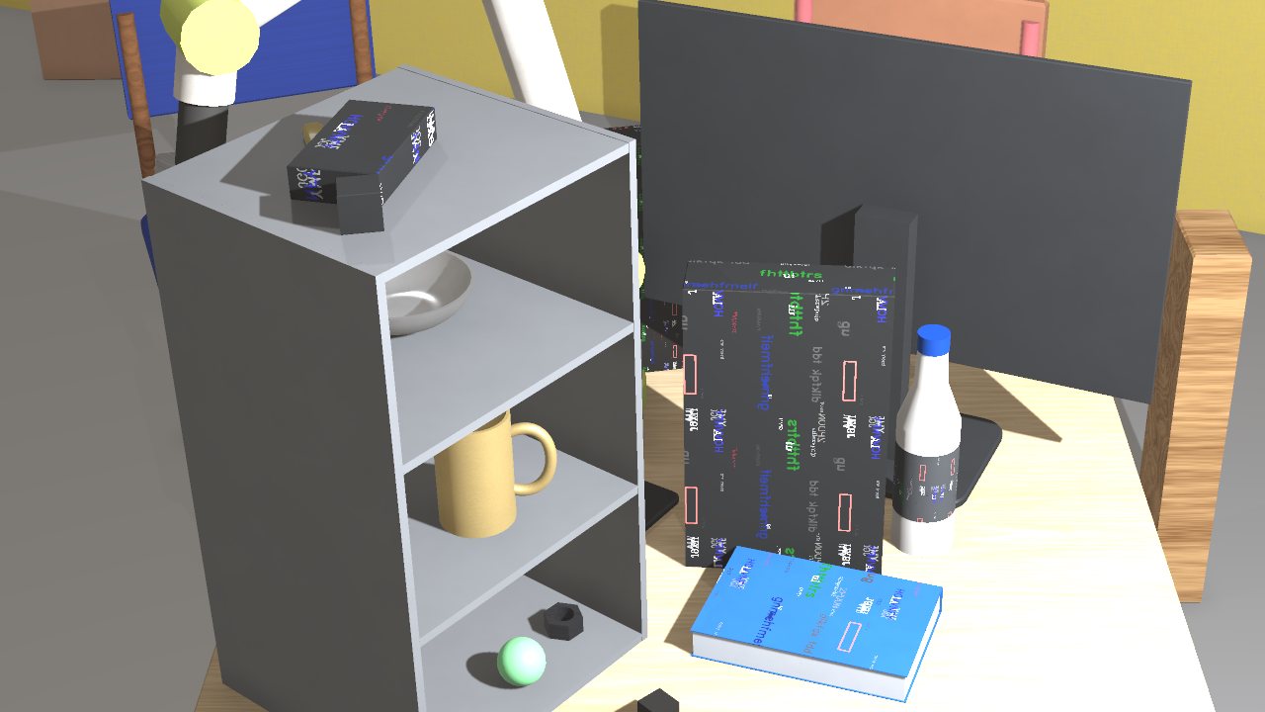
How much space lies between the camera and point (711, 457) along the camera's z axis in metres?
1.882

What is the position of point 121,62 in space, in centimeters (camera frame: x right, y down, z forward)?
(-83.7, -48.0, 334.2)

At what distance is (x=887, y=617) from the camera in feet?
6.000

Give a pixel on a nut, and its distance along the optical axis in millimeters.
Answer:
(563,621), 1841 millimeters

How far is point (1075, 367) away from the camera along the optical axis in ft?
6.453

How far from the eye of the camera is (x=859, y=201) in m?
1.984

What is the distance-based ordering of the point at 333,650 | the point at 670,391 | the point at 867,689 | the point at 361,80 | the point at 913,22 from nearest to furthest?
the point at 333,650 < the point at 867,689 < the point at 670,391 < the point at 913,22 < the point at 361,80

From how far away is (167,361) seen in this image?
3962mm

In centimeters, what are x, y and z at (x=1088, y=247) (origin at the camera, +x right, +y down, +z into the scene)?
(42.5, -10.1, 190.0)

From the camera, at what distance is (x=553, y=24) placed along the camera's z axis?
486.1cm

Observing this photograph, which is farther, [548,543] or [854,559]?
[854,559]

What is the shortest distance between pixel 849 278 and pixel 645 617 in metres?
0.356

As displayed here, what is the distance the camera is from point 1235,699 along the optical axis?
3.036 m

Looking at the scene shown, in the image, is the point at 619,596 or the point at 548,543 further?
the point at 619,596

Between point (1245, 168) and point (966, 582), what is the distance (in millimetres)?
2603

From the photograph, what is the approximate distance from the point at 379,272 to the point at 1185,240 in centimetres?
183.3

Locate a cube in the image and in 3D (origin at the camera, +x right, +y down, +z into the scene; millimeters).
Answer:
[359,204], at (-196, -109, 1466)

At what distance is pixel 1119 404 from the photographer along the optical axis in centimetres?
374.6

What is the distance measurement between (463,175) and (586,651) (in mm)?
494
